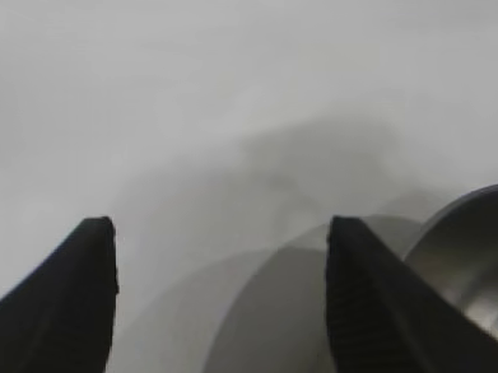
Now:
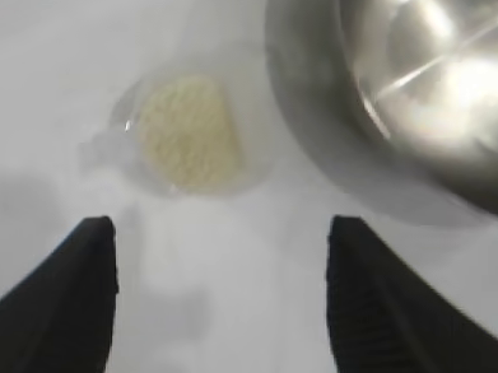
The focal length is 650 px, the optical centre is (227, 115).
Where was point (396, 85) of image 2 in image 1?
out of view
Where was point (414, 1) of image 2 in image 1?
out of view
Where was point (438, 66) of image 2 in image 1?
out of view
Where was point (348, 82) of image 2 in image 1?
out of view
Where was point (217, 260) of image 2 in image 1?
out of view
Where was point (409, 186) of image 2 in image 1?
out of view
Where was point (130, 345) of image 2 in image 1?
out of view
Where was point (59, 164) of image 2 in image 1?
out of view
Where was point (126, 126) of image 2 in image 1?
out of view
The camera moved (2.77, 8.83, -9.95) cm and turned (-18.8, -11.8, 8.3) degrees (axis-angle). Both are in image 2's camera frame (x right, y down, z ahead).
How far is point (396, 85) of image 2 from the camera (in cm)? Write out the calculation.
Match in image 1: out of view, so can't triangulate
Depth ≈ 38.0 cm
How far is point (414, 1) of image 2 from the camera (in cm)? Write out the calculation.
Match in image 1: out of view, so can't triangulate
Depth ≈ 39.2 cm
